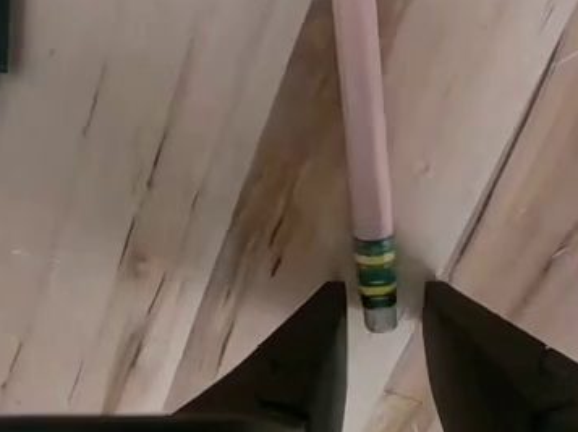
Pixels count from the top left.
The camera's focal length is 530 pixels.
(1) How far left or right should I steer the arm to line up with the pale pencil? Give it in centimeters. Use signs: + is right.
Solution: -0.7
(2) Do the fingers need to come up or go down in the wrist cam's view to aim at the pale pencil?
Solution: up
